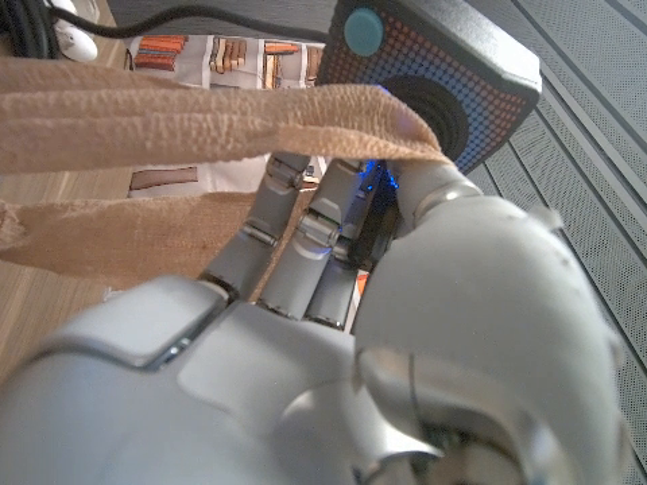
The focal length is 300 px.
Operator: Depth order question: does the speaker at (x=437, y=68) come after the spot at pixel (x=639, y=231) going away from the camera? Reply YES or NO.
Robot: NO
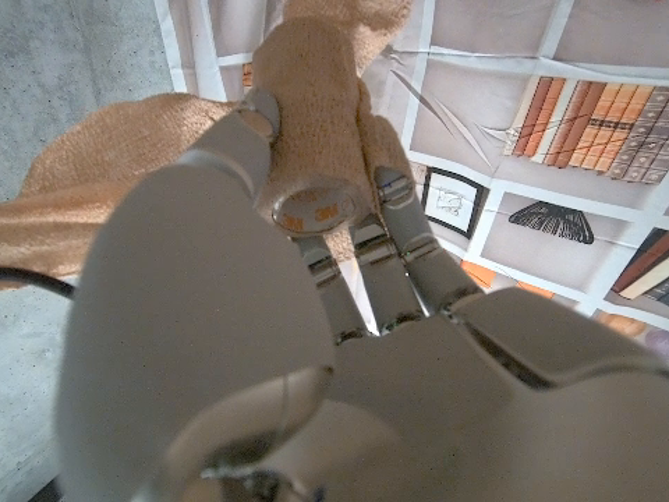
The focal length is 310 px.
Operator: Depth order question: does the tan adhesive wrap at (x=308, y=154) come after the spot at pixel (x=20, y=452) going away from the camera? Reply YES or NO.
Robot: NO
